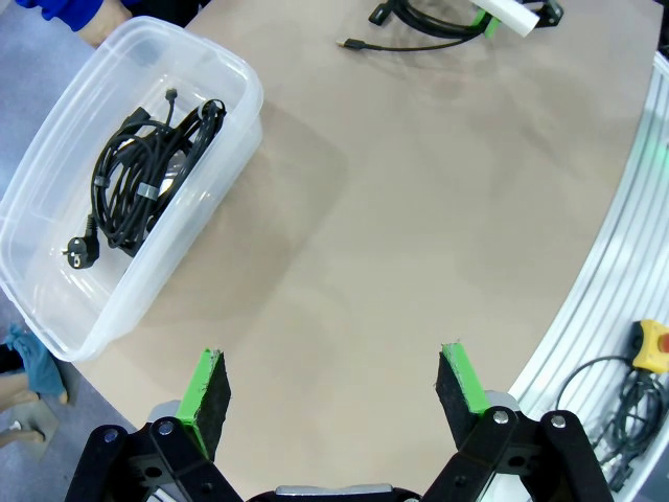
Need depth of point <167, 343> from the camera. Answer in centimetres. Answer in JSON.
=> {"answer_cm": 40.0}
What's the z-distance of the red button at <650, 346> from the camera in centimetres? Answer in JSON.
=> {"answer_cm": 44.6}
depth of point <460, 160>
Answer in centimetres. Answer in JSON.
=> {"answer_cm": 39.7}
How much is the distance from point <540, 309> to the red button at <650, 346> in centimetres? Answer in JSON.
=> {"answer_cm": 30.0}
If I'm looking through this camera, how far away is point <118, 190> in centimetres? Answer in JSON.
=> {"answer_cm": 36.7}
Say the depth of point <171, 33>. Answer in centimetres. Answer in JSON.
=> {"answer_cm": 31.0}
